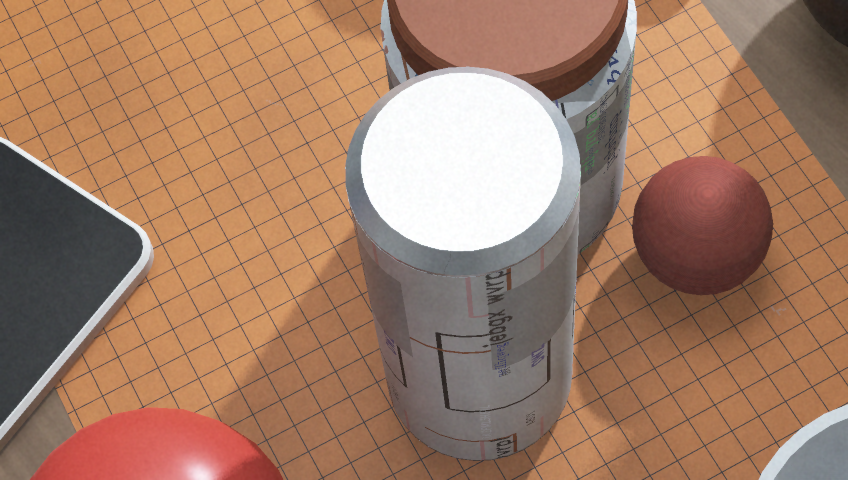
> I need to know: is the can at [469, 256] nearer the camera than the ball at [702, 225] is?
yes
> Please tell me the depth of the point at [723, 372] as seen from the camera. Reply in plain English.
It's roughly 0.526 m from the lens.
> Depth to the point at [67, 470], please. Reply in plain English.
Maybe 0.456 m.
> How much larger is the depth of the point at [598, 377] than that of the point at [373, 233]? Reply in plain English.
0.122 m farther.
